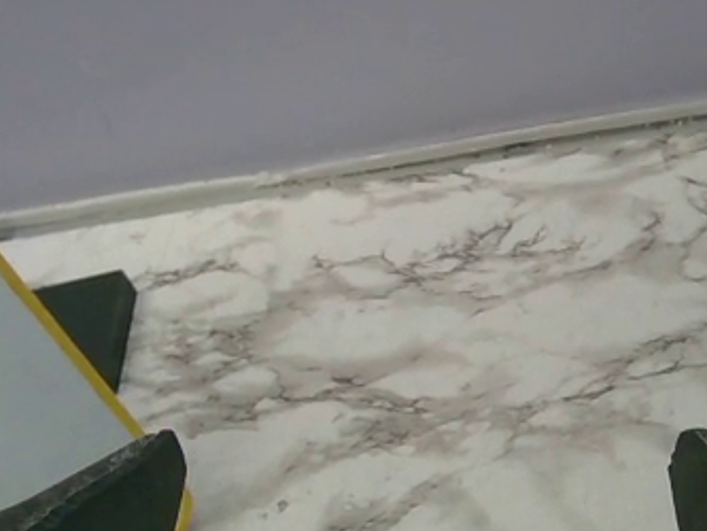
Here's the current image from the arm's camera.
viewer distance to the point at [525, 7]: 61.2 centimeters.
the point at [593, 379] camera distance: 48.2 centimeters.
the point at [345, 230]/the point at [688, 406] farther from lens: The point at [345, 230].
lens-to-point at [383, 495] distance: 46.8 centimeters.
